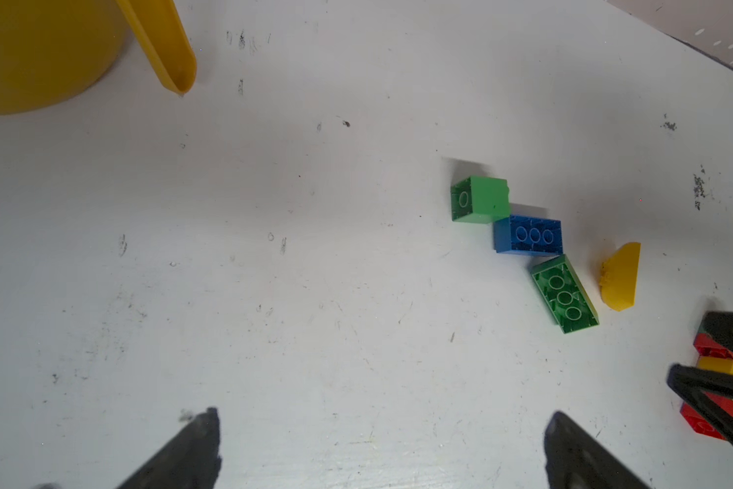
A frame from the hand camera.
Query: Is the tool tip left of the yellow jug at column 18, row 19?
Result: no
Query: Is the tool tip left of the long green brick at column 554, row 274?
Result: yes
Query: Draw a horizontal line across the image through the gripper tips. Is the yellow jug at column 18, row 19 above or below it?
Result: The yellow jug at column 18, row 19 appears above the gripper tips in the image.
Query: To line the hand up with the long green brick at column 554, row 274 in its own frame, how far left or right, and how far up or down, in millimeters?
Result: Go 164 mm right and 80 mm down.
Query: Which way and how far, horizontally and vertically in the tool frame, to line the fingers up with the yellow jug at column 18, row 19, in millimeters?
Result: The gripper should go 160 mm left and 103 mm up.
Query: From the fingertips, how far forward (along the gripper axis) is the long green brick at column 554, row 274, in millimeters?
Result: I'd say 202 mm.
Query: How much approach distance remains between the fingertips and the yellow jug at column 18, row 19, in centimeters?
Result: Around 11.0 cm to go.
